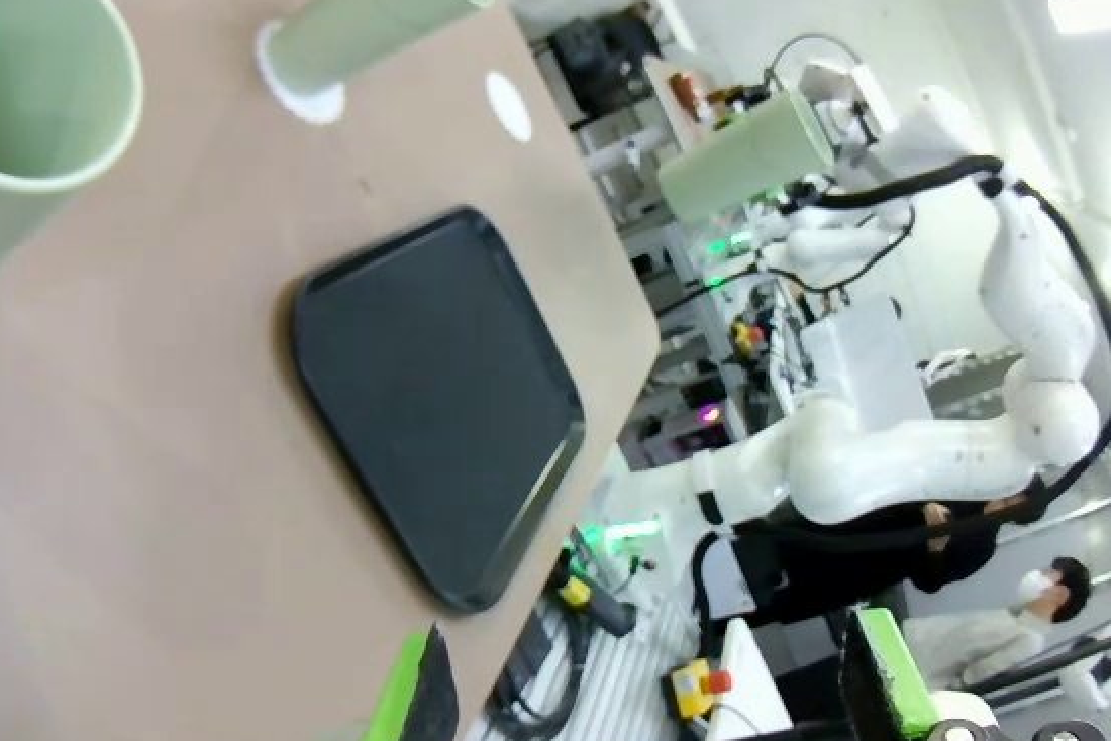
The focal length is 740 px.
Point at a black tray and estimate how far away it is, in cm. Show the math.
Pixel: (437, 380)
Endpoints: (371, 249), (524, 554)
Size in pixels = √((524 − 371)² + (554 − 249)²) = 341 px
Real size ≈ 26.5 cm
Distance = focal length × real size / size in pixels = 740 × 26.5 / 341 = 57.5 cm
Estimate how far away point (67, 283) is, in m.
0.292
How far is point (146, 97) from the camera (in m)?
0.362
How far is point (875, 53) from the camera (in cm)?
440.5
